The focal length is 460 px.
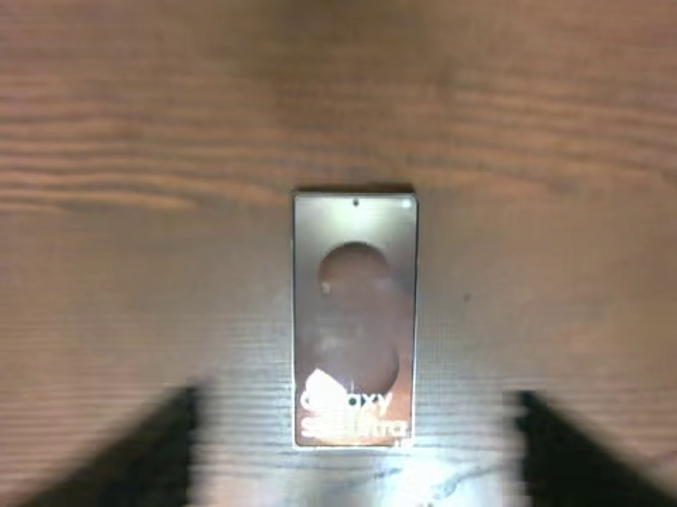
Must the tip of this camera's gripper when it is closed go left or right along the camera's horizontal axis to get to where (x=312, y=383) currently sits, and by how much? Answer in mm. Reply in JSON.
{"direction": "left", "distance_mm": 22}

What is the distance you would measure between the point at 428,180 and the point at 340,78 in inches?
3.23

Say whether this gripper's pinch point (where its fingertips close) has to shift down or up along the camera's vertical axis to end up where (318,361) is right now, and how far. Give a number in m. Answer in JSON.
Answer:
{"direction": "down", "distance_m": 0.033}

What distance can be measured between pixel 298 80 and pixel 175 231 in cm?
11.8

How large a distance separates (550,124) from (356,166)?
0.127m

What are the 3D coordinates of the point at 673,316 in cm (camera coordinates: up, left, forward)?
(-4.3, -23.0, 29.6)

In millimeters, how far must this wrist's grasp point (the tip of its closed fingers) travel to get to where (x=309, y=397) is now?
204

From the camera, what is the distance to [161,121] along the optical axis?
0.280 metres

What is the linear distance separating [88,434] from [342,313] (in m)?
0.181

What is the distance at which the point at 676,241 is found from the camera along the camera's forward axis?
0.290 metres

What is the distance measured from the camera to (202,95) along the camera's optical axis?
27.8cm

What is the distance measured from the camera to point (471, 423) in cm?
30.4

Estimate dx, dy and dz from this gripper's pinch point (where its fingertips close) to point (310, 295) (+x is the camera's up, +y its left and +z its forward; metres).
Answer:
(0.008, 0.022, 0.188)

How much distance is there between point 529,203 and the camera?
287 mm

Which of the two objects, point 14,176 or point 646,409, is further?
point 646,409

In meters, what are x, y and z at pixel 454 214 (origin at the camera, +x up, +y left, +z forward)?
(0.025, -0.074, 0.288)

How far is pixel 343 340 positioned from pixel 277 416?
0.070 metres

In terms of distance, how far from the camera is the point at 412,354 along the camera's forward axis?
0.943 feet

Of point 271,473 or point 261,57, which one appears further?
point 271,473

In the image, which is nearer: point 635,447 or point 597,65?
point 597,65

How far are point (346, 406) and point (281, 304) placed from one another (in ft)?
0.250

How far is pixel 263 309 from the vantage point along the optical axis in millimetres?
294

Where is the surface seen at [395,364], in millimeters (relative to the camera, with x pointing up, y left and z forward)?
(-70, -36, 288)

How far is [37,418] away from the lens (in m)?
0.300

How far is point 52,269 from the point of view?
28.9 cm
